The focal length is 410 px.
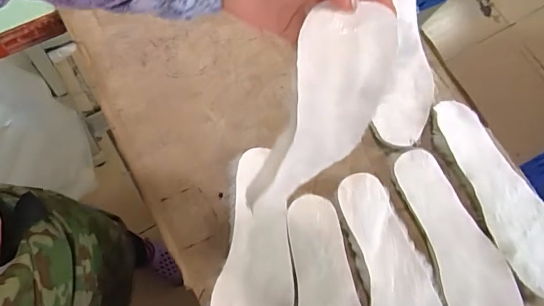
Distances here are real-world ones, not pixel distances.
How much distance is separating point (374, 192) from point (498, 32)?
1.38 m

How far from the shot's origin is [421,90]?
0.60m

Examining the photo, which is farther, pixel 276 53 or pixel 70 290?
pixel 276 53

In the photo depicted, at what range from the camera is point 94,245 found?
517mm

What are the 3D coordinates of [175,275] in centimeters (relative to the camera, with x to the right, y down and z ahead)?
(-26.7, 33.6, 110.4)

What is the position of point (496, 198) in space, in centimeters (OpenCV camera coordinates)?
(28.9, 6.0, 55.9)

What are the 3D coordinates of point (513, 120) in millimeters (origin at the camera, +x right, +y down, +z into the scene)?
(882, -119, 1591)

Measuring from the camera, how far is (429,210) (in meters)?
0.56

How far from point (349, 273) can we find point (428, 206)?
0.14m

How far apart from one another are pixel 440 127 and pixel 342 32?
35.6cm

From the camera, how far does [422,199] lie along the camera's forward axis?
1.840 feet

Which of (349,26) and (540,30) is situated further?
(540,30)

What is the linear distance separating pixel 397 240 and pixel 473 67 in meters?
1.34

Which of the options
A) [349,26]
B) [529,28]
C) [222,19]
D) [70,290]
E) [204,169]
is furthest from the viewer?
[529,28]

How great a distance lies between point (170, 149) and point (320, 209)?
210 millimetres

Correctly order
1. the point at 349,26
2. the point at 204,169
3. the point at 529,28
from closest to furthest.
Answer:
the point at 349,26 < the point at 204,169 < the point at 529,28

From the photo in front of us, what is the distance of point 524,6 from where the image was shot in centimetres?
164.1

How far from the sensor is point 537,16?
1.65 metres

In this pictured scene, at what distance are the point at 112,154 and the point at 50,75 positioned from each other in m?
0.29

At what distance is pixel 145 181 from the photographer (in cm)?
52.1

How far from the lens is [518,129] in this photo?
62.32 inches

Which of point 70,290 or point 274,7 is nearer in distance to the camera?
point 274,7

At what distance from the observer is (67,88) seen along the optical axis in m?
1.27
